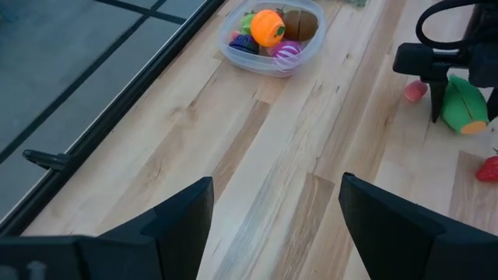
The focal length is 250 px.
1. How far should the end effector advance along its axis to be level with the orange toy fruit near (267, 23)? Tell me briefly.
Around 33.5 cm forward.
2. How far does the arm still need to advance before the fingertips are even with the small red strawberry near (486, 174)? Tell me briefly.
Looks like 17.8 cm.
3. To get my fingers lined up with the small red strawberry near (486, 174), which way and how far do I move sideways? Tell me briefly.
I'd say 27.7 cm to the right.
